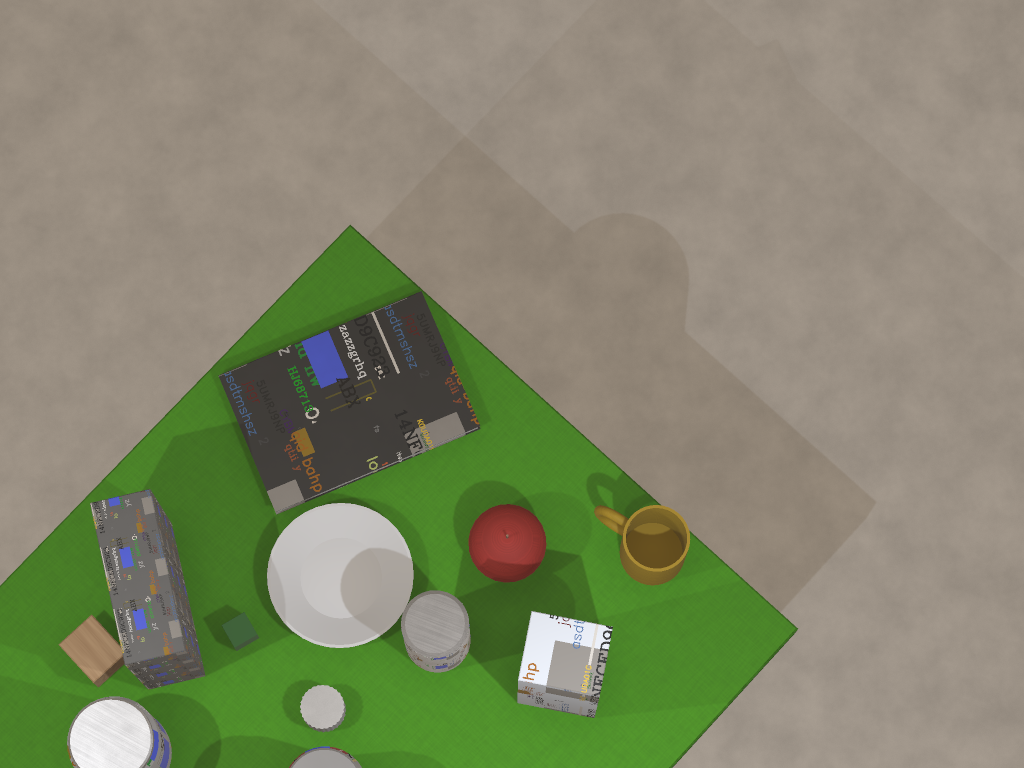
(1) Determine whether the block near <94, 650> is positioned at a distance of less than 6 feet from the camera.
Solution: No
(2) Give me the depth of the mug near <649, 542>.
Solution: 10.3 feet
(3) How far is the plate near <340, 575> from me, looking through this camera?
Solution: 10.3 feet
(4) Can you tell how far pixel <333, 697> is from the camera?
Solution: 10.1 feet
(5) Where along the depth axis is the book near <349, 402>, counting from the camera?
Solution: 10.4 feet
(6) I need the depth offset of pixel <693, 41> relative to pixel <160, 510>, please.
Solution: 2.9 feet
